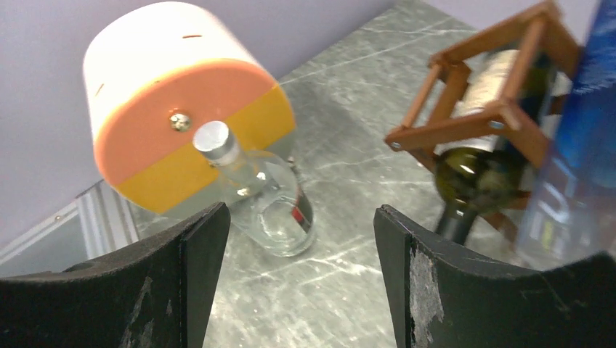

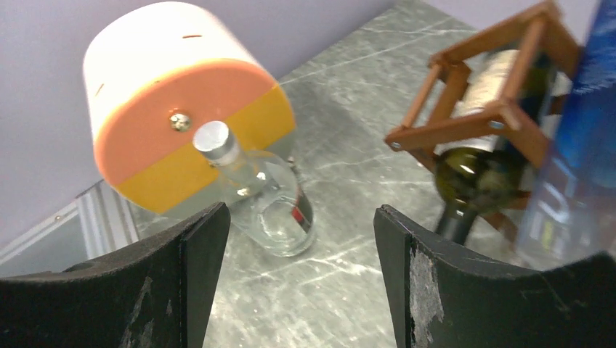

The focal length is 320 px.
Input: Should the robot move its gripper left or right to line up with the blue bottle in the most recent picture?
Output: right
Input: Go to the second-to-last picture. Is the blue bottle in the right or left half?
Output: right
